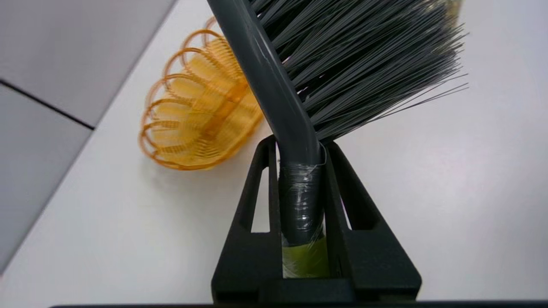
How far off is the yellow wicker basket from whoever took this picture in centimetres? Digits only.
30.6
